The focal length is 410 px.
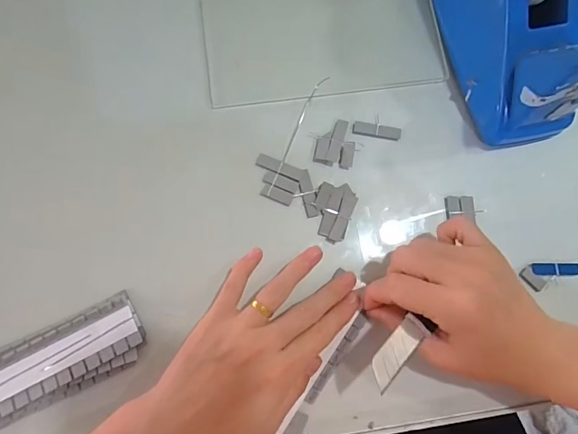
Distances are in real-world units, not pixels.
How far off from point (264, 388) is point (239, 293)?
0.065 meters

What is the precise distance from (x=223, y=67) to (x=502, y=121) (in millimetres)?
230

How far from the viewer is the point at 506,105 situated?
0.311 metres

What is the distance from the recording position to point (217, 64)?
0.348 meters

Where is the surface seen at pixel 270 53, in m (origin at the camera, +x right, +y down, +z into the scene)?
(-0.016, -0.141, 0.353)

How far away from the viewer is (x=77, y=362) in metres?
0.288

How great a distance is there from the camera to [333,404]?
29.8 centimetres

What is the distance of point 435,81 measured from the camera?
347 millimetres

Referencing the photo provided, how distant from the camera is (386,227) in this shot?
0.326 meters

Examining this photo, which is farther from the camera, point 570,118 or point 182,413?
point 570,118

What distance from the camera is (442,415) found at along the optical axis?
0.996ft

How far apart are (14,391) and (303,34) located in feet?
1.162

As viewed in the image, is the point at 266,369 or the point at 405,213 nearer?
the point at 266,369

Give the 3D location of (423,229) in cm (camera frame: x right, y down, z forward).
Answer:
(10.8, 1.0, 32.7)

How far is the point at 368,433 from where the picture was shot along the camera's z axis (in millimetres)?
297

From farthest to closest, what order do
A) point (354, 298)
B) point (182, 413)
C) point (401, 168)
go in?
point (401, 168), point (354, 298), point (182, 413)

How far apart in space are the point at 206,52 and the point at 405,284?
25.1 cm

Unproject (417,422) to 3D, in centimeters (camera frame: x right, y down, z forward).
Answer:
(9.5, 15.2, 30.2)

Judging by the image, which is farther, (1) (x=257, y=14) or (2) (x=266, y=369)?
(1) (x=257, y=14)

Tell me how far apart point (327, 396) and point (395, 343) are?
0.245 ft

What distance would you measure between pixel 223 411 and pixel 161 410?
3.7cm

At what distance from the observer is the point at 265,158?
1.090ft

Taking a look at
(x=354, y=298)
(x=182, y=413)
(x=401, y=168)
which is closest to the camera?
(x=182, y=413)
